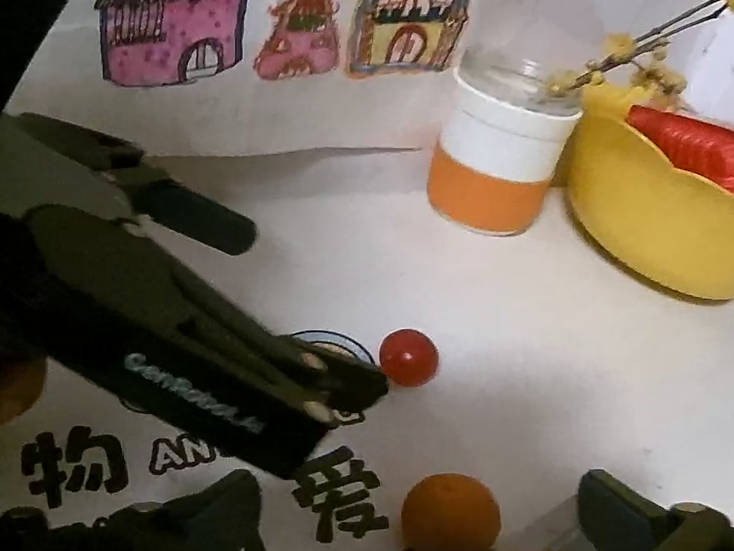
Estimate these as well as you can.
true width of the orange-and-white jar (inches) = 2.8
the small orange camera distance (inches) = 6.8
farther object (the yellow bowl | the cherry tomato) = yellow bowl
